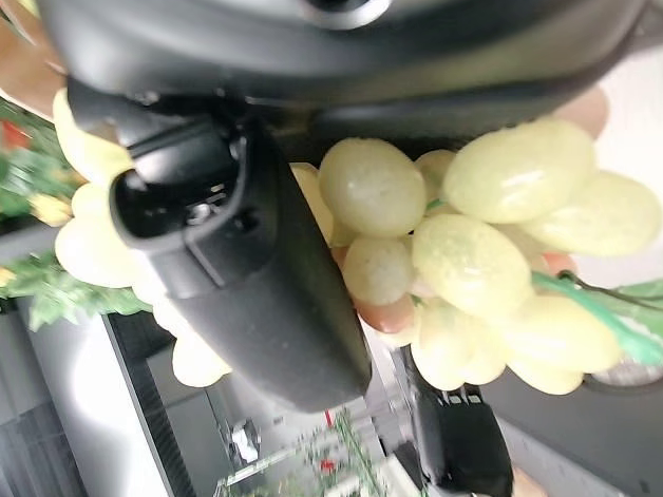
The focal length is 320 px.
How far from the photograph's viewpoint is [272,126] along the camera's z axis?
63 millimetres

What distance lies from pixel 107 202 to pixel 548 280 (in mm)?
99

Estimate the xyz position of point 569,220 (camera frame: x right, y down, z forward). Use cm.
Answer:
(5.4, -0.6, 7.3)

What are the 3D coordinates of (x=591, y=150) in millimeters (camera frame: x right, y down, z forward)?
(53, -20, 67)

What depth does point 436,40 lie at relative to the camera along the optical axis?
4.5 centimetres

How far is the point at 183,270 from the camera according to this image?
5.4 cm

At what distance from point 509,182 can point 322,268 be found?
0.144ft

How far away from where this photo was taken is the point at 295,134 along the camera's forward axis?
0.222 feet

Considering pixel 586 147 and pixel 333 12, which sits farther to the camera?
pixel 586 147

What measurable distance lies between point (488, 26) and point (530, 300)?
0.067m

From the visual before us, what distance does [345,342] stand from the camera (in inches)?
3.16

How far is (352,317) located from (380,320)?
0.45 inches

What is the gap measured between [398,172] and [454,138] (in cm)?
1.4

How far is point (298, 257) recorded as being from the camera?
0.204 ft

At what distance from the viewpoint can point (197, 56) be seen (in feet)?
0.145

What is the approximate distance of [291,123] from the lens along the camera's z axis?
0.063m

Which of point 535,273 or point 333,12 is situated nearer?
point 333,12

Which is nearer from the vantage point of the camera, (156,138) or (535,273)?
(156,138)

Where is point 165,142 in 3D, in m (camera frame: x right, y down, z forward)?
(-0.027, -0.017, 0.052)

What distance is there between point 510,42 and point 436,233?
0.042m

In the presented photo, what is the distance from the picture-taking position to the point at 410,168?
0.246ft
